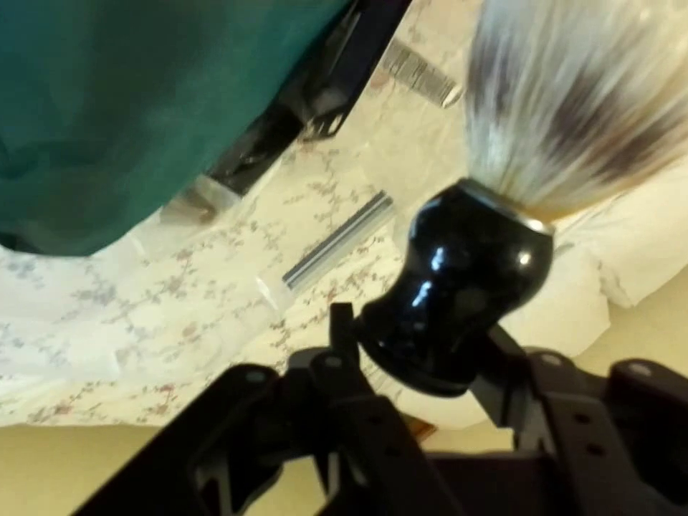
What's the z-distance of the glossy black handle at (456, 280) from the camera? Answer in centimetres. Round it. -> 14 cm.
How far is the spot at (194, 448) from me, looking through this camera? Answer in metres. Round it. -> 0.09 m or so.
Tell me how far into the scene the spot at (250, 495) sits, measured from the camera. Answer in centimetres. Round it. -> Estimated at 11 cm.
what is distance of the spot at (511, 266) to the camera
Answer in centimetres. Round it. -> 14 cm, roughly.
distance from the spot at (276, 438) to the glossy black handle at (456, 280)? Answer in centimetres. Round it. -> I'd say 6 cm.
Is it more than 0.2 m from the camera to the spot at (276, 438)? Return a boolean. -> false
